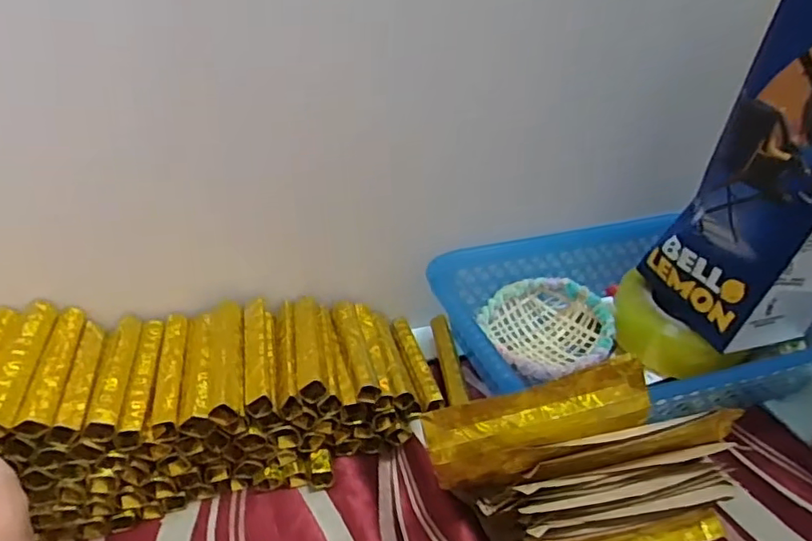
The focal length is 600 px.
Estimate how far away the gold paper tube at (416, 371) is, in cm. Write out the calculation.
Endpoints: (397, 319), (434, 409)
Actual span: about 9.3 cm
Apparent span = sqrt((434 - 397)^2 + (409 - 319)^2) = 97 px
Distance from the camera = focal length * actual span / apparent span = 600 * 9.3 / 97 = 57.5 cm
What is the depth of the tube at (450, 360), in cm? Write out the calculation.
Endpoints: (437, 315), (459, 404)
Actual span: about 8.6 cm
Apparent span = sqrt((459 - 437)^2 + (404 - 315)^2) = 92 px
Distance from the camera = focal length * actual span / apparent span = 600 * 8.6 / 92 = 56.1 cm
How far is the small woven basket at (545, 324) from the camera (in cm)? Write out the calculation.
Endpoints: (476, 322), (614, 322)
Actual span: about 13.1 cm
Apparent span = 614 - 476 = 138 px
Distance from the camera = focal length * actual span / apparent span = 600 * 13.1 / 138 = 57.0 cm
